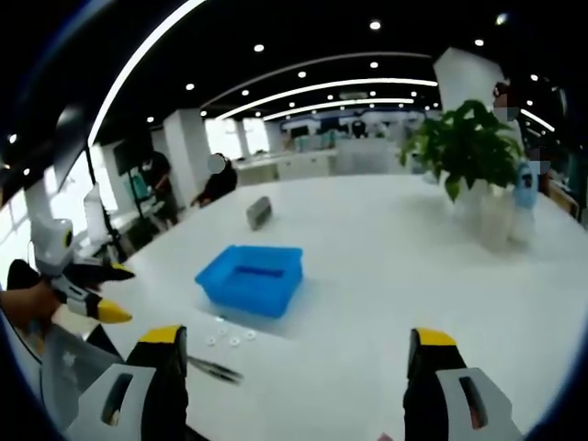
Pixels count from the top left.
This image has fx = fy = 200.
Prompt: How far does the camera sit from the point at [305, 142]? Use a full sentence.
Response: The point at [305, 142] sits 450.9 cm from the camera.

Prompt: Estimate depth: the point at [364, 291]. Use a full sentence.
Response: The point at [364, 291] is at a depth of 29.0 cm.

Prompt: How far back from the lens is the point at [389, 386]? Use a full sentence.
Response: From the viewpoint of this photo, the point at [389, 386] is 14.7 cm away.

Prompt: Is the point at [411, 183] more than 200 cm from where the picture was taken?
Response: Nope.

